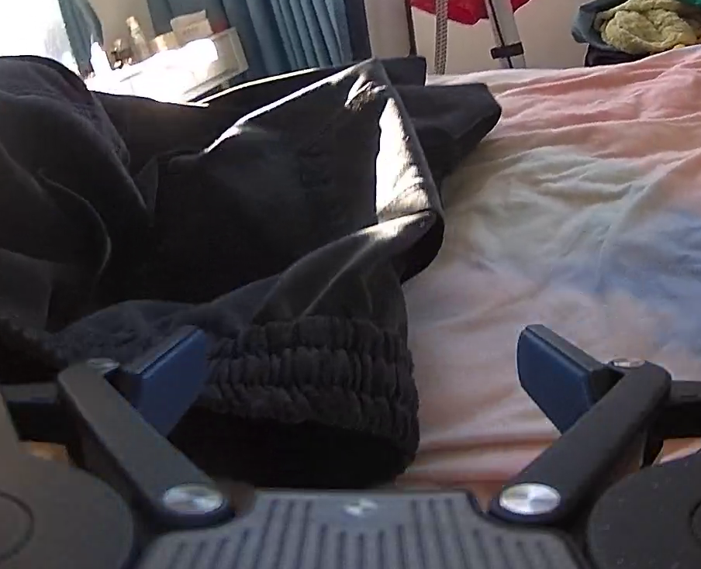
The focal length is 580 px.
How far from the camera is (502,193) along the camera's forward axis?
45.1 cm

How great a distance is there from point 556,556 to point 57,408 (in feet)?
0.250

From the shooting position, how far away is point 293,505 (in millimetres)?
60

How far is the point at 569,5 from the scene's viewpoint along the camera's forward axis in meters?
1.520

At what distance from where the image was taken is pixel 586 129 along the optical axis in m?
0.492

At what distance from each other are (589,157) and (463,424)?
11.79 inches

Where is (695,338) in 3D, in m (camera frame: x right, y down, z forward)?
(0.174, 0.033, 0.256)

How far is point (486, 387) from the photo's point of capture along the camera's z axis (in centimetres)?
28.3

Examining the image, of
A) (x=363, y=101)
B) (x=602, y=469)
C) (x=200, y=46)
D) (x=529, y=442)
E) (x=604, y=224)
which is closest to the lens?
(x=602, y=469)

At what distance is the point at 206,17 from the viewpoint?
6.208 ft

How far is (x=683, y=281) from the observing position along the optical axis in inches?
11.63

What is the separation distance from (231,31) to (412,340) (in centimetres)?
177.7

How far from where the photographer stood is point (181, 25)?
1.784 metres

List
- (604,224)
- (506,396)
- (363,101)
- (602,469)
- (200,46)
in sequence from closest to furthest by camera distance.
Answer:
1. (602,469)
2. (506,396)
3. (604,224)
4. (363,101)
5. (200,46)

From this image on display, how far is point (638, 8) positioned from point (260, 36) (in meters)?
1.260

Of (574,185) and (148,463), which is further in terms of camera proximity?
(574,185)

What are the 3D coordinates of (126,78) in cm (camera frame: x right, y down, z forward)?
(-62.0, -54.6, 142.6)

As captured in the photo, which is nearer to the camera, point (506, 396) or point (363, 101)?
point (506, 396)

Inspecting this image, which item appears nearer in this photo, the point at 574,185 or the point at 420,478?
the point at 420,478

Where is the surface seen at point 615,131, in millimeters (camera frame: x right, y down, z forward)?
(242, -134, 473)

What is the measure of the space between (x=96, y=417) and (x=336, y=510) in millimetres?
39

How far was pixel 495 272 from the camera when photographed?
0.368m

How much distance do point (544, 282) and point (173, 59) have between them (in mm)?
1536
